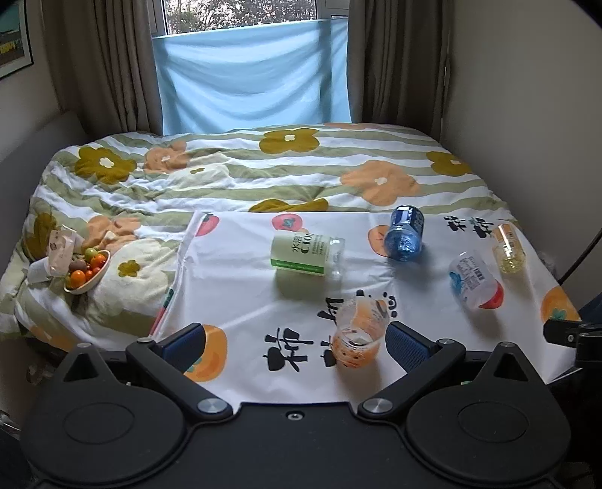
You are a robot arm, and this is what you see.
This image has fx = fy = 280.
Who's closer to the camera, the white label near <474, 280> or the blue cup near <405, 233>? The nearer to the camera, of the white label near <474, 280> and the blue cup near <405, 233>, is the white label.
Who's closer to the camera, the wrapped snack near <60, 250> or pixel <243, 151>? The nearer to the camera, of the wrapped snack near <60, 250> and pixel <243, 151>, is the wrapped snack near <60, 250>.
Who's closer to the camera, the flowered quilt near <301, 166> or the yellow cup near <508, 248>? The nearer to the camera, of the flowered quilt near <301, 166> and the yellow cup near <508, 248>, is the yellow cup.
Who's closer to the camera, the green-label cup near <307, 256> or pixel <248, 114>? The nearer to the camera, of the green-label cup near <307, 256> and pixel <248, 114>, is the green-label cup near <307, 256>.
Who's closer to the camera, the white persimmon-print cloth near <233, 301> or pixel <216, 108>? The nearer to the camera, of the white persimmon-print cloth near <233, 301> and pixel <216, 108>, is the white persimmon-print cloth near <233, 301>.
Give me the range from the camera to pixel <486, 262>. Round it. The distance between the lens and pixel <486, 262> is 0.44 meters.
